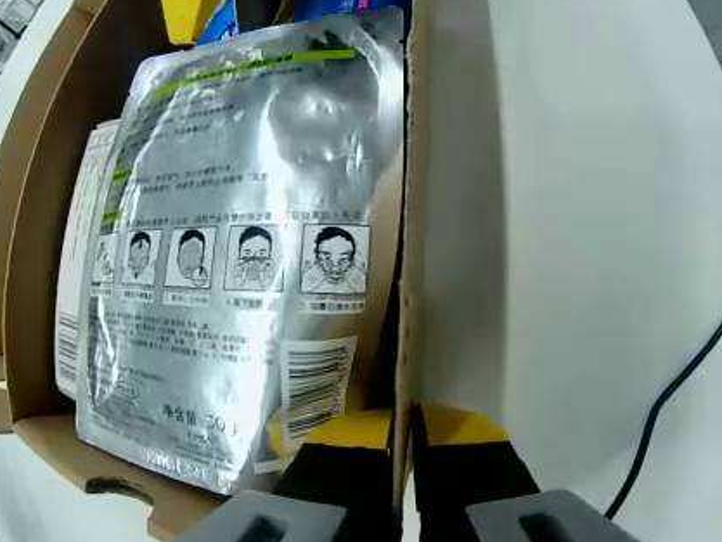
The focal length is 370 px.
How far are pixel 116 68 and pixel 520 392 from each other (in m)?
0.242

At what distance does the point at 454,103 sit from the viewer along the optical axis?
0.517ft

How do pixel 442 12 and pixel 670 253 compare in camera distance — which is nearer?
pixel 670 253

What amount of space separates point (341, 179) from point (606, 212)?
0.394 feet

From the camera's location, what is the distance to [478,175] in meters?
0.150

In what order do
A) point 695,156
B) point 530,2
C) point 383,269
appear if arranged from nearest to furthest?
1. point 383,269
2. point 695,156
3. point 530,2

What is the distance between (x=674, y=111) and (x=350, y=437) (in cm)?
21.5

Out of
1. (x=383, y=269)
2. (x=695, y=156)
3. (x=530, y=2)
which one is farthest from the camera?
(x=530, y=2)

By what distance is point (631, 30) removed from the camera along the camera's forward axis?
0.137 metres

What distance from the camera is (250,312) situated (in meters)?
0.092

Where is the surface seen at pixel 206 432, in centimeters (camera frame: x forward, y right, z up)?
(8.8, -4.4, -4.5)

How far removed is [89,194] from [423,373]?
0.517 ft

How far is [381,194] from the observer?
0.302 ft

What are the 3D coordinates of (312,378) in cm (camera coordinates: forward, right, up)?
(9.2, -1.3, -2.8)

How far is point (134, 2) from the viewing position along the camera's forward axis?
12.8 centimetres

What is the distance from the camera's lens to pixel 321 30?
106 mm

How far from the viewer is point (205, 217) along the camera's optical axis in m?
0.098

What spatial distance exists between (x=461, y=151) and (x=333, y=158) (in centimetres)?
8.2

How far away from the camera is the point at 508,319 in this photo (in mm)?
140

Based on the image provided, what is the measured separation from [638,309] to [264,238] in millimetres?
151

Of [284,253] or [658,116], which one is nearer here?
[284,253]

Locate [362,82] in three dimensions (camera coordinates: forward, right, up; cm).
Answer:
(9.8, 0.0, 5.6)

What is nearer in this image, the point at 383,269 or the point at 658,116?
the point at 383,269
